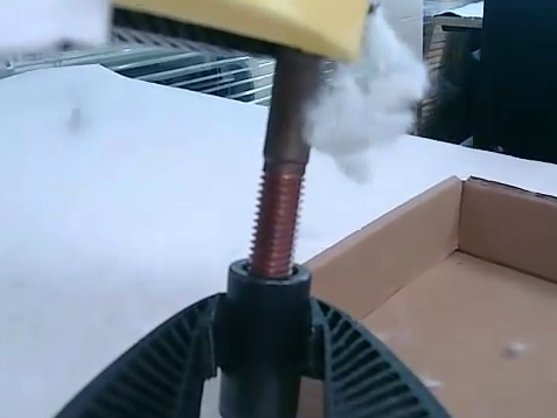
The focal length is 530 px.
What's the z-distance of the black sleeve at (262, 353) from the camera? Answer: 11.5 centimetres
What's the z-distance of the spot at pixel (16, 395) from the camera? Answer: 18.7 centimetres
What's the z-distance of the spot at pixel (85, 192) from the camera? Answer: 34.0 centimetres
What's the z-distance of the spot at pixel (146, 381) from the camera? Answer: 9.5 centimetres
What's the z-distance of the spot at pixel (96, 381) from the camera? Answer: 9.4 centimetres
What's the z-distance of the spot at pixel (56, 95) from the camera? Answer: 55.1 centimetres
